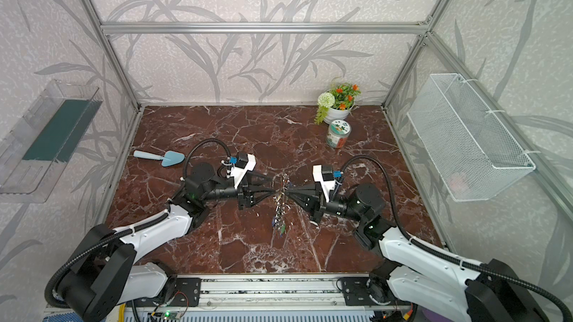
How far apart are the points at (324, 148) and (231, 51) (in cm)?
55.3
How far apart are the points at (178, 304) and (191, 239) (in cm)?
17.8
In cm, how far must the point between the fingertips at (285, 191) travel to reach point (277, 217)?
8.9
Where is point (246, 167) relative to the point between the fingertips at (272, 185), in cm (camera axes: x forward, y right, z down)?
-6.3, -7.1, -5.7
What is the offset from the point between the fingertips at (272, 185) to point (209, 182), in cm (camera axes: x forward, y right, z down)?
-8.9, -15.8, -2.6
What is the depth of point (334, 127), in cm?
104.9
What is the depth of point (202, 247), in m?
0.837
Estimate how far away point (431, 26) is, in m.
0.954
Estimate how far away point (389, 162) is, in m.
1.039
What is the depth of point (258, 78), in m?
1.182
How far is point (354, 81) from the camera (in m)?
1.202
